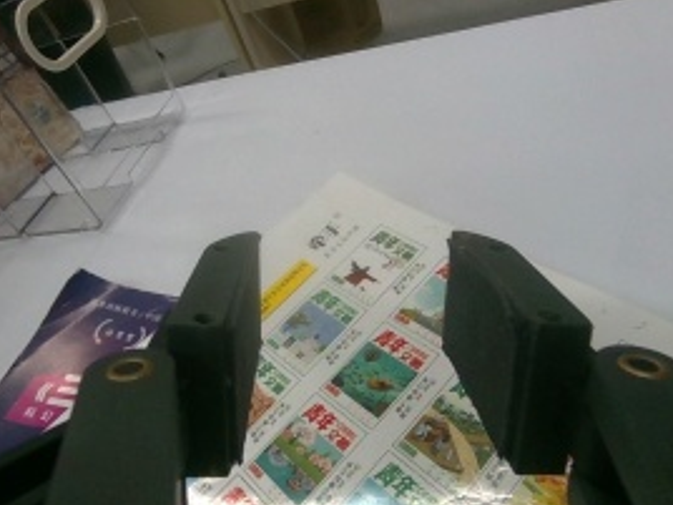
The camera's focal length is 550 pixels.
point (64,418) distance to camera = 23.6 cm
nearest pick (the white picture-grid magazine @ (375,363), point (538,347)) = Point (538,347)
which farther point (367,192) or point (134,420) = Point (367,192)
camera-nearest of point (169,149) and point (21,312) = Point (21,312)
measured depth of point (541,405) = 7.5 cm
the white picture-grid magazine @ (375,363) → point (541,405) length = 11.8 cm
